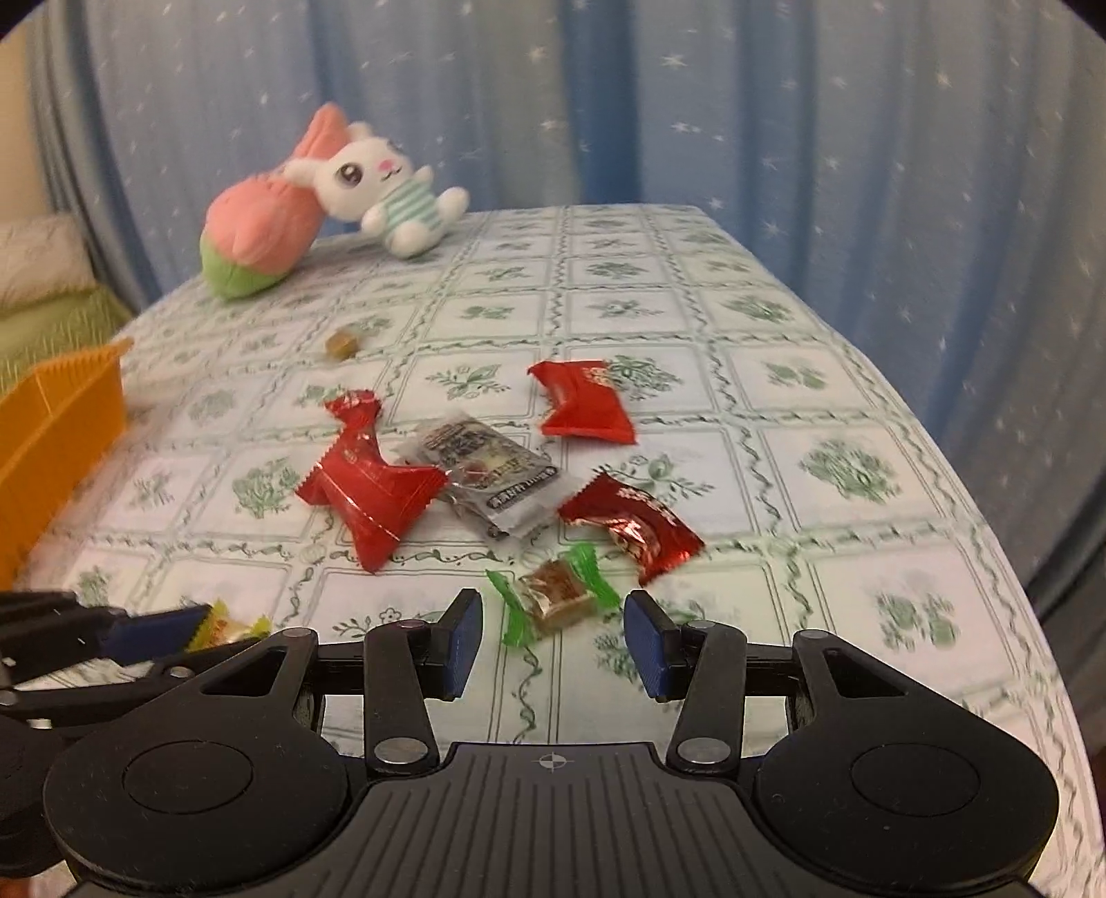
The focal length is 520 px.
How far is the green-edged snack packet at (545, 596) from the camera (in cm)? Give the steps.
Actual size ≈ 3.7 cm
Edges: (506, 608), (604, 579)
Apparent size = sqrt((604 - 506)^2 + (608 - 579)^2) = 102 px
Depth = focal length * actual size / apparent size = 520 * 3.7 / 102 = 18.9 cm
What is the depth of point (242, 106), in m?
0.665
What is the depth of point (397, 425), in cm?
28.4
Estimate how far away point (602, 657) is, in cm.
17.2
